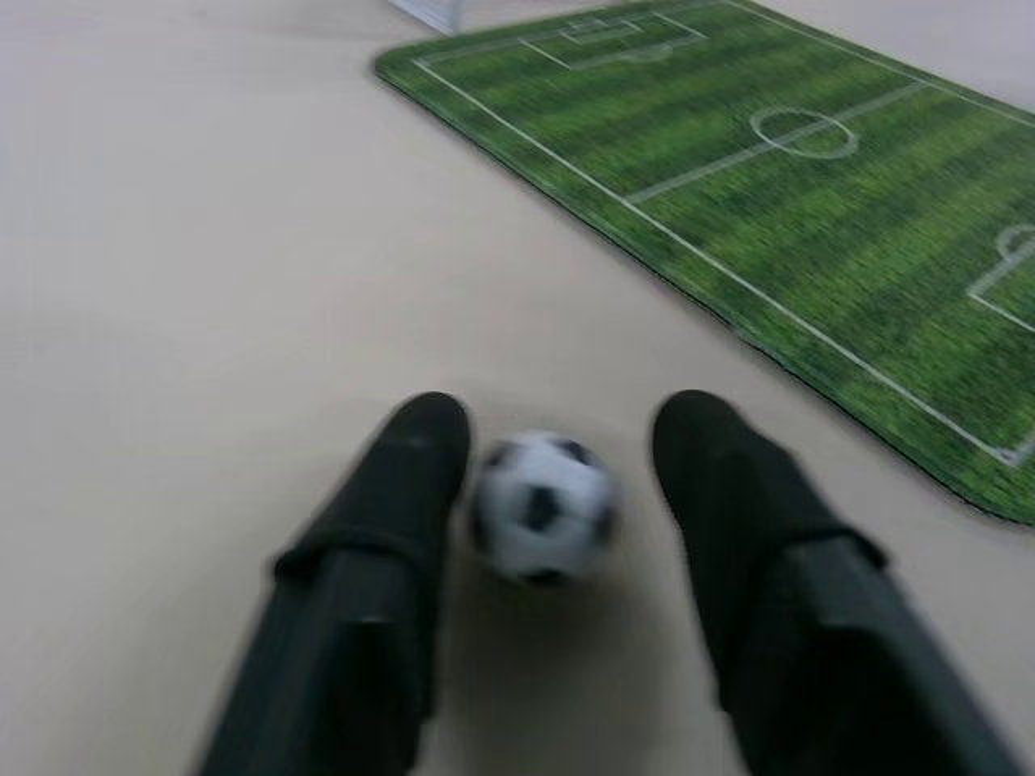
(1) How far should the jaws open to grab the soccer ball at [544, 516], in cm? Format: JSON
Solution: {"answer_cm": 2.2}
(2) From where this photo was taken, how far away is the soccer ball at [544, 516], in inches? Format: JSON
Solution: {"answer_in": 3.8}
